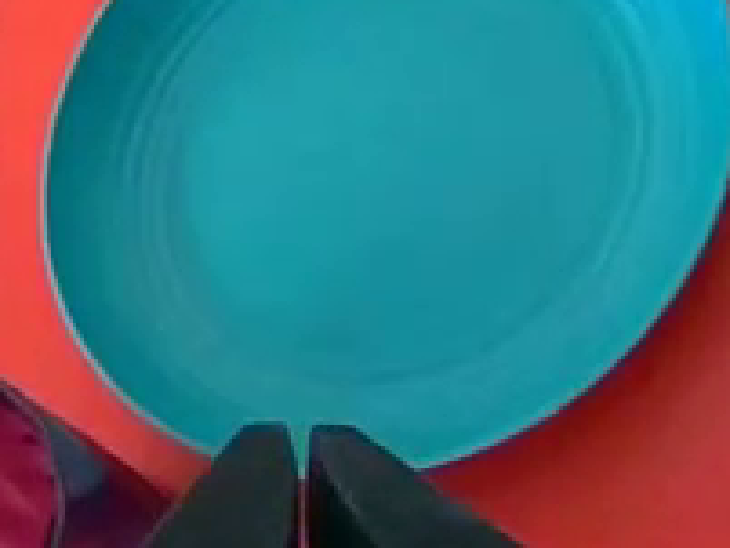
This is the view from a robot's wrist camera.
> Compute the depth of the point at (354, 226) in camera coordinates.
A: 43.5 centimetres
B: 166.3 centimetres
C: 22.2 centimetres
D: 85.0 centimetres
A
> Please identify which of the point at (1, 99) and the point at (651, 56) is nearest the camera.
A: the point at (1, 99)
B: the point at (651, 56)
B
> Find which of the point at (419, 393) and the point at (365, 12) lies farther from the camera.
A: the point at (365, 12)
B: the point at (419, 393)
A
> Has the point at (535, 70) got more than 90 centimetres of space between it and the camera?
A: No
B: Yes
A
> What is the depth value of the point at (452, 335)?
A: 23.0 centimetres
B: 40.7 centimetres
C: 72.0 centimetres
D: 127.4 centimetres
B
